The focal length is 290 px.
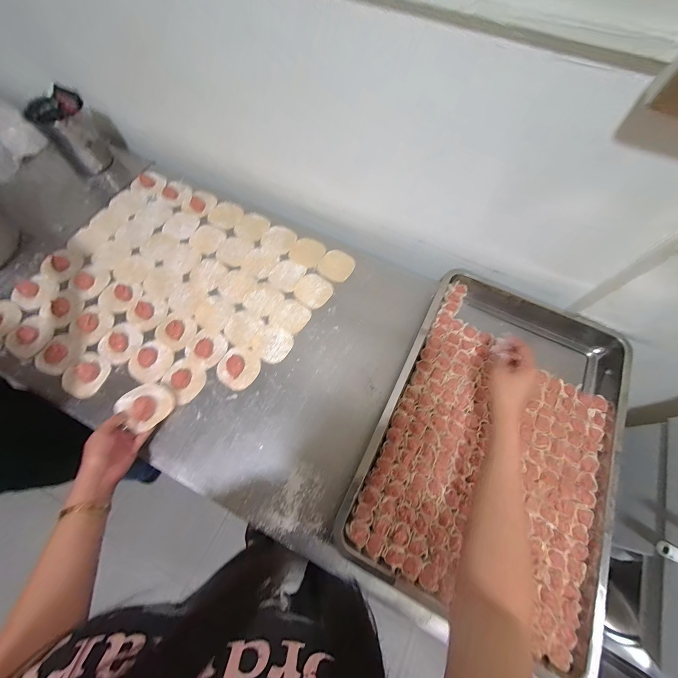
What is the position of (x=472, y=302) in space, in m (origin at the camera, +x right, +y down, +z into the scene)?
(0.350, -0.097, 0.774)

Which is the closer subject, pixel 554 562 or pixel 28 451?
pixel 554 562

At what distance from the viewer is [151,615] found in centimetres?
23.2

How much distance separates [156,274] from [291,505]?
1.853ft

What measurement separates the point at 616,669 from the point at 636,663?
5.9 cm

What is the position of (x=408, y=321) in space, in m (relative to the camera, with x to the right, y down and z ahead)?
(0.150, -0.038, 0.638)

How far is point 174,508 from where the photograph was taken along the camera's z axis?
3.751ft

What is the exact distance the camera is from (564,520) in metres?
0.471

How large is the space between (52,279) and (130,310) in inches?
7.72

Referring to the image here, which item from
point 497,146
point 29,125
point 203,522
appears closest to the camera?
point 497,146

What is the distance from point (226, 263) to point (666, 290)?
83.0cm

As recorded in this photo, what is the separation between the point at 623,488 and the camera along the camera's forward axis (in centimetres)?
65.3

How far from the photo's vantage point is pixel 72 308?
61.8 cm

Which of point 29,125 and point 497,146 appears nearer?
point 497,146

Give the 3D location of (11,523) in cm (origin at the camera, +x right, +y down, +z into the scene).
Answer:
(-140.0, 78.8, 125.9)

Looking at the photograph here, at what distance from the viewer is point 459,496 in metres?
0.483

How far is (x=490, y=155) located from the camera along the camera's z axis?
21.10 inches

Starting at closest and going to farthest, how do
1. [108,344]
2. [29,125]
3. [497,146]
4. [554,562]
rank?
[554,562] < [497,146] < [108,344] < [29,125]

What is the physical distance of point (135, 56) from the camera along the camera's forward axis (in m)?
0.616

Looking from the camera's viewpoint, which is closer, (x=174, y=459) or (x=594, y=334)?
(x=174, y=459)

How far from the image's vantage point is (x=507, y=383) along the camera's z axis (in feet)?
1.353

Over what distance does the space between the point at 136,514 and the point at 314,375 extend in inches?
41.05

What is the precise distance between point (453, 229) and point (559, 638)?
0.692 metres
